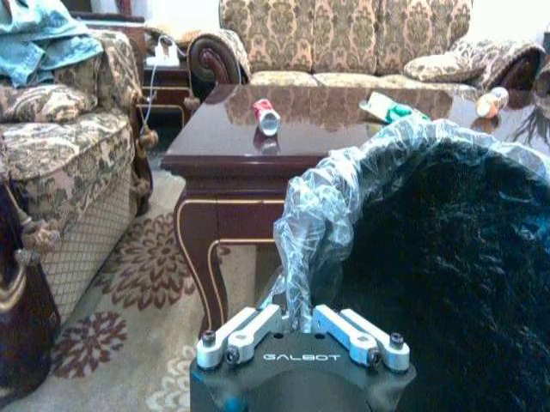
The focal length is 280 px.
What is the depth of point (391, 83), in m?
1.976
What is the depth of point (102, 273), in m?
1.179
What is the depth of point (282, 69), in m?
2.302
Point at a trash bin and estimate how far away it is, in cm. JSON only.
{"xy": [417, 229], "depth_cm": 25.5}
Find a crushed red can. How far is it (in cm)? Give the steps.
Location: (268, 119)
Opposite edges: (256, 120), (278, 114)
Size in pixels = sqrt((278 - 256)**2 + (120 - 114)**2) = 23 px
Real size ~ 6.3 cm
Depth = focal length * real size / size in pixels = 280 * 6.3 / 23 = 76.7 cm
